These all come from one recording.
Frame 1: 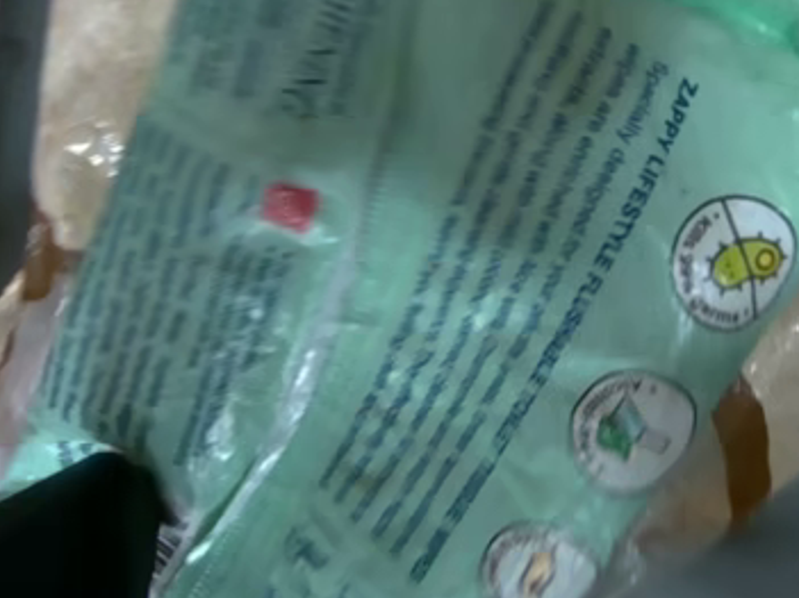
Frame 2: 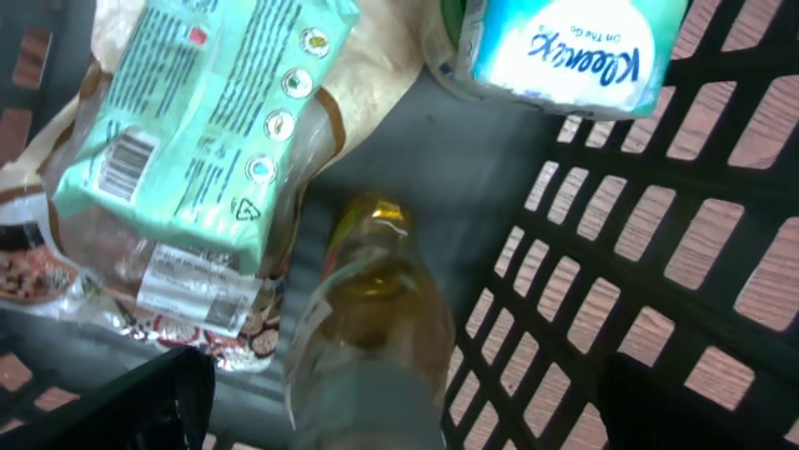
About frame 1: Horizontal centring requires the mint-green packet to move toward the left.
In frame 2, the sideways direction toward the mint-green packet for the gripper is left.
